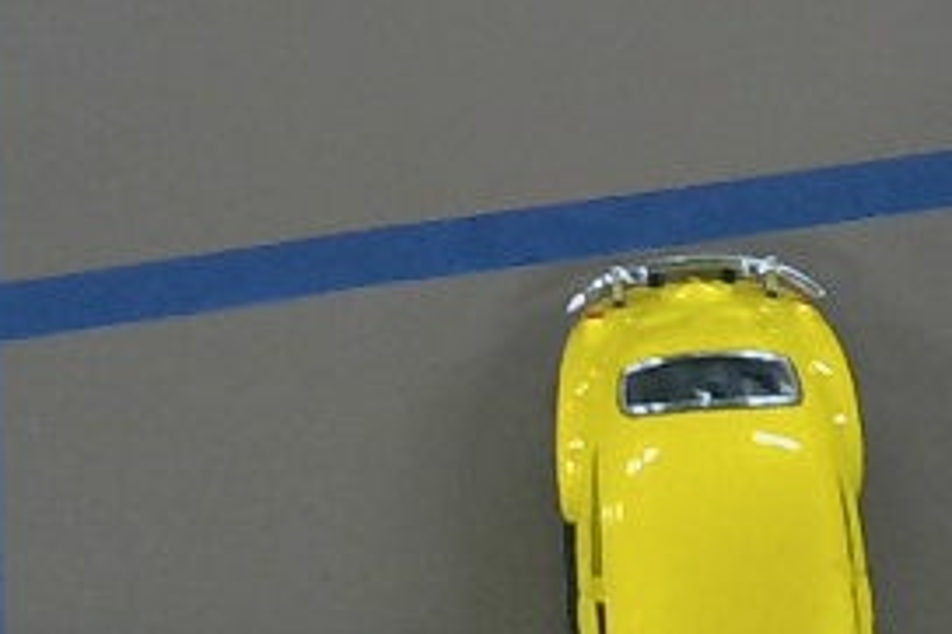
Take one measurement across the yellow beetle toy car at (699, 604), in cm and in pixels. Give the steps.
Physical size: about 4.2 cm
Edges: (570, 610), (871, 597)
Size in pixels = sqrt((871 - 570)^2 + (610 - 597)^2) = 301 px
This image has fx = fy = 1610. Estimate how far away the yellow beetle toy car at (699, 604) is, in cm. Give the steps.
Depth = focal length * physical size / size in pixels = 1610 * 4.2 / 301 = 22.5 cm
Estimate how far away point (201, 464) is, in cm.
25.7
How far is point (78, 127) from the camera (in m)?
0.276
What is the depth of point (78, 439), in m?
0.258
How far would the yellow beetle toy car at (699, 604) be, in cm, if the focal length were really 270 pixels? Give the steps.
Depth = focal length * physical size / size in pixels = 270 * 4.2 / 301 = 3.8 cm
